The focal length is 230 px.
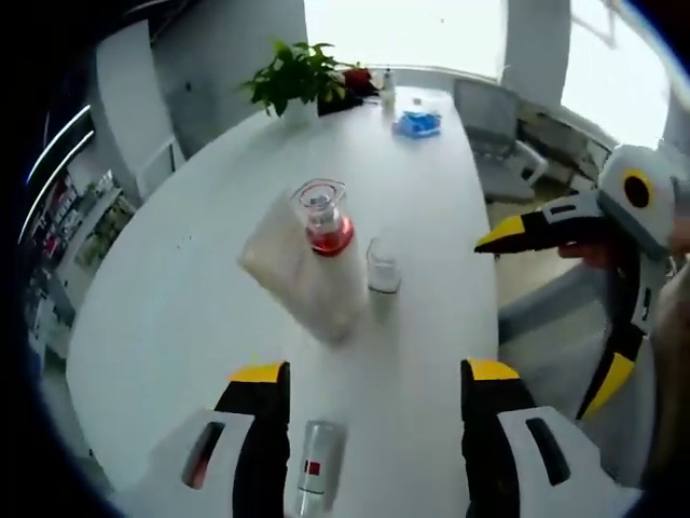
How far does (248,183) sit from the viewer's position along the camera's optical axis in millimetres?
490

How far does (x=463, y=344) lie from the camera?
0.244 meters

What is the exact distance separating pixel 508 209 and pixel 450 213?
1435mm

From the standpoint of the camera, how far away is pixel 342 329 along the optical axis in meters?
0.262

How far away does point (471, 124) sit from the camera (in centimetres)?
105.1

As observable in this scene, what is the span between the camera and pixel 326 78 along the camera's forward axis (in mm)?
573

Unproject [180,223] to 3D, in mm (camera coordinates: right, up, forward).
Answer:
(-476, 106, 428)

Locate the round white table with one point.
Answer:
(162, 324)

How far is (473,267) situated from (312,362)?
0.253 m

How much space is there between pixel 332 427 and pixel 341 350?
0.092m

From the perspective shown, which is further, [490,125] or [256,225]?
[490,125]

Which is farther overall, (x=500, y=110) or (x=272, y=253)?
(x=500, y=110)

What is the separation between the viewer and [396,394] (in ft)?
0.712

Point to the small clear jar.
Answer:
(383, 266)

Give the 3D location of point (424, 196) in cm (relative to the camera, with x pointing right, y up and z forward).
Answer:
(10.6, 12.9, 40.7)

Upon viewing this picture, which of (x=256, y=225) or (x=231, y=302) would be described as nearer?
(x=231, y=302)

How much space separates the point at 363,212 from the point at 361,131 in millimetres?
411

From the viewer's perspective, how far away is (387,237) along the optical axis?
0.349m

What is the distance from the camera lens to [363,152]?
0.530 metres
